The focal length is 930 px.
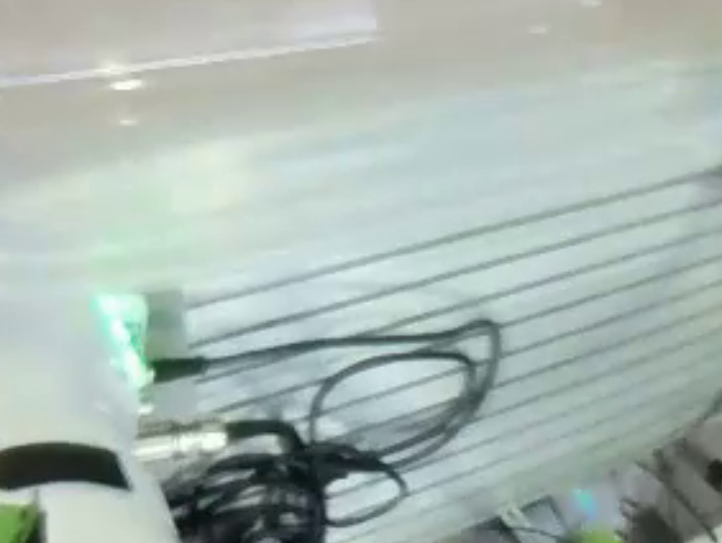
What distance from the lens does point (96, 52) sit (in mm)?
315

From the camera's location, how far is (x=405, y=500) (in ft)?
2.470

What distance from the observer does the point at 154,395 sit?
52.4cm

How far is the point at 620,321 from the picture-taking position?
2.546 ft

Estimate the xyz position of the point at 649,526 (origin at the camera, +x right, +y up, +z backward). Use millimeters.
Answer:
(306, -262, -918)

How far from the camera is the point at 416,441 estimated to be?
0.721 meters

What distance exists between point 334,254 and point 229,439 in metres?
0.136

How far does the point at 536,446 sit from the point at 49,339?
1.647 feet

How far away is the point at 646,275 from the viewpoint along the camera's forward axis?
763 mm

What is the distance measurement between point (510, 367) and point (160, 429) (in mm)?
318

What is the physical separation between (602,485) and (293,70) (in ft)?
2.162

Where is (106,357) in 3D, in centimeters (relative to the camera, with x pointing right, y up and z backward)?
(-12.7, -4.3, -45.2)

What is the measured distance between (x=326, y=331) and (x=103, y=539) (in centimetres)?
31.9

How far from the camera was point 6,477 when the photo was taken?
0.336 meters

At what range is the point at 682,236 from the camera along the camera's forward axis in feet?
2.503

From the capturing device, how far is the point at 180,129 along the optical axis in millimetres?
346

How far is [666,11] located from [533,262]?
286mm

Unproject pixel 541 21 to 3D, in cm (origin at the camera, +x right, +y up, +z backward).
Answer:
(8.2, 11.1, -40.1)
